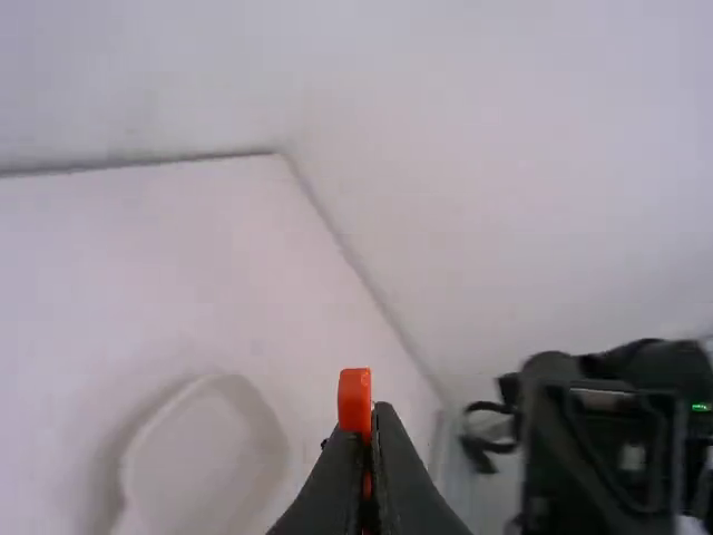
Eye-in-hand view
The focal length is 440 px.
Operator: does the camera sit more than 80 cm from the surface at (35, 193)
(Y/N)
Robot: N
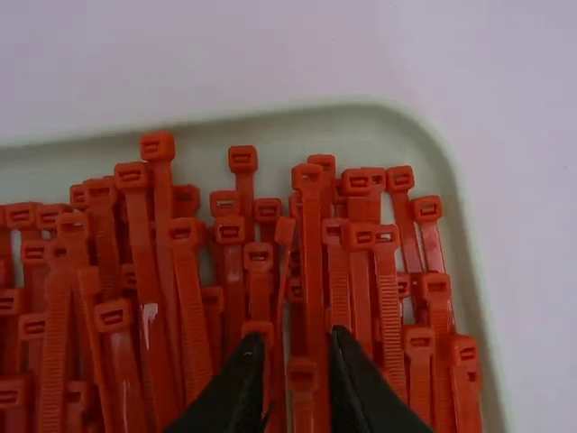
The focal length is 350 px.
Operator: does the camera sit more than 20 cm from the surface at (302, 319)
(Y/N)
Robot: N
